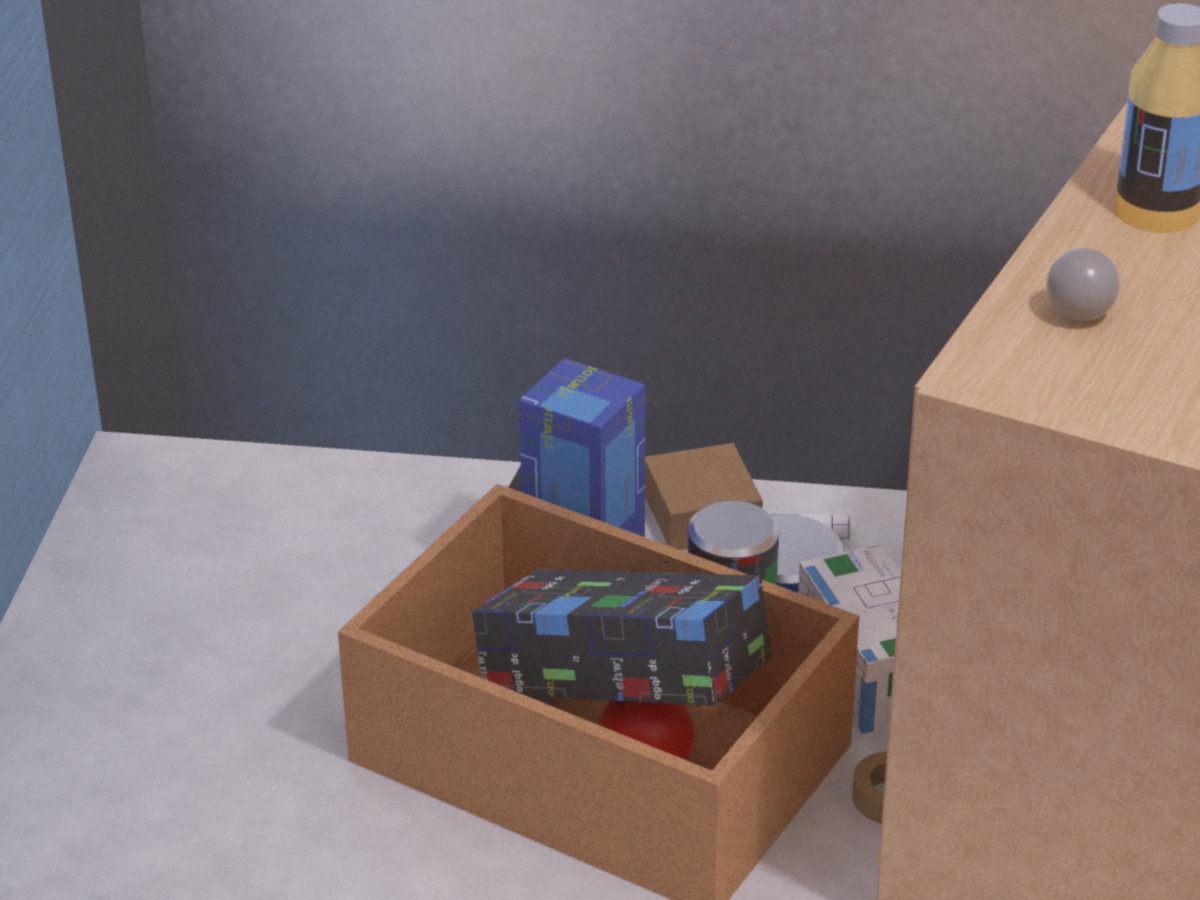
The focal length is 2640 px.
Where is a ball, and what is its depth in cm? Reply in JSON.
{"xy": [1083, 284], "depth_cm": 153.7}
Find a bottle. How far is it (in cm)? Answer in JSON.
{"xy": [1163, 129], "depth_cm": 160.5}
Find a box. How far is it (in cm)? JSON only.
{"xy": [694, 486], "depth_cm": 209.2}
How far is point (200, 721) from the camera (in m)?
1.926
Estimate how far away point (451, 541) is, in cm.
190.3
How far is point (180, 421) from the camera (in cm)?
363.6
